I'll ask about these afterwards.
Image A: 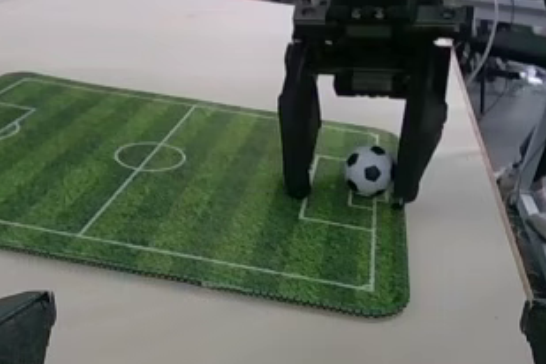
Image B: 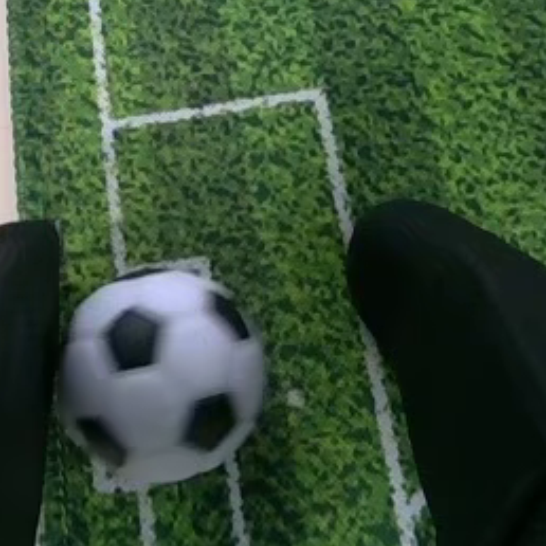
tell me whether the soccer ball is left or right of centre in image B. left
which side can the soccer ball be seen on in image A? right
